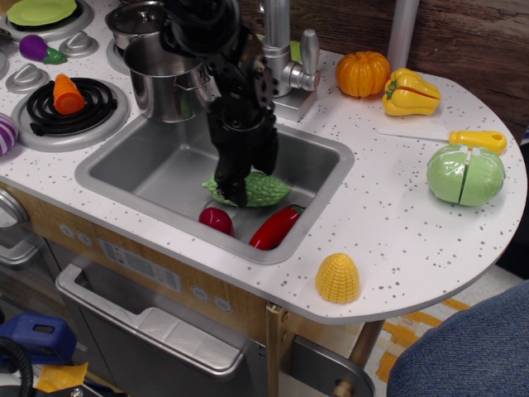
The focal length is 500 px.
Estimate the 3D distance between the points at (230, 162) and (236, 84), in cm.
8.3
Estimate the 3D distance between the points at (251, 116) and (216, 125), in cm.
4.7
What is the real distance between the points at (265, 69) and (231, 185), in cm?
12.8
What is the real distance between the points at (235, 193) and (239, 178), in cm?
1.5
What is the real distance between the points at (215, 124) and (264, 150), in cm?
8.1
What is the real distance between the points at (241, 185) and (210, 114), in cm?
7.8
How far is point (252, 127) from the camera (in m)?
0.459
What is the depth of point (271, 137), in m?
0.530
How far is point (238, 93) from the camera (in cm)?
43.7
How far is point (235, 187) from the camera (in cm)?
49.6
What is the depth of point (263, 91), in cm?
43.1
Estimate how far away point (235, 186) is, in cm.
49.7
